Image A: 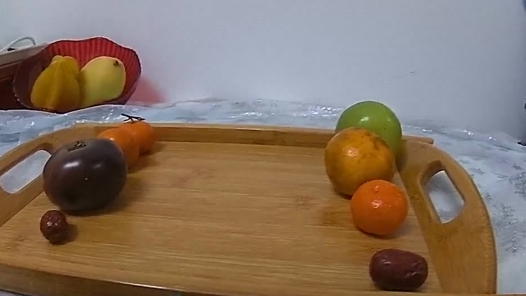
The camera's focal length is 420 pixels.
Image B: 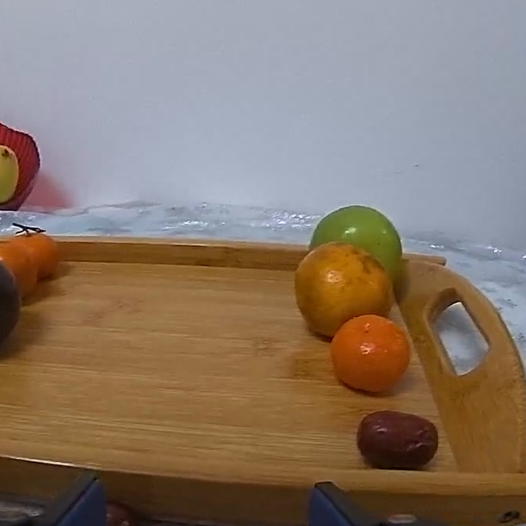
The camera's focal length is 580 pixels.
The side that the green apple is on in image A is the right.
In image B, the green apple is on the right.
